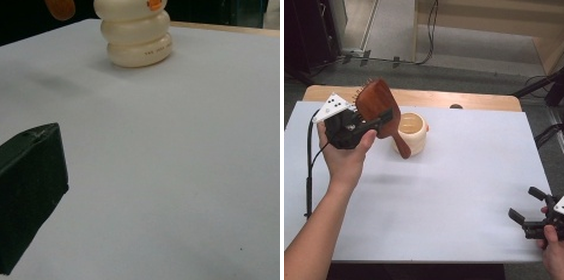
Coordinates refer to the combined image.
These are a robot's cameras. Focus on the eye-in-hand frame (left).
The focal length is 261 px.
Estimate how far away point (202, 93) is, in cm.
29.8
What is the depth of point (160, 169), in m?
0.21
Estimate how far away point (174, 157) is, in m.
0.22
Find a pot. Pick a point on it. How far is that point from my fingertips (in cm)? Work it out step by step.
Where the fingertips would meet: pixel (196, 151), depth ≈ 11.2 cm
Pot: pixel (138, 34), depth ≈ 35.2 cm
Forward = object depth - fingertip depth = 35.2 - 11.2 = 24.0 cm
Right of the fingertips ≈ -5.9 cm
Down from the fingertips ≈ -14.5 cm
Distance = √(forward² + right² + down²) = √(24.0² + (-5.9)² + (-14.5)²) = 28.7 cm
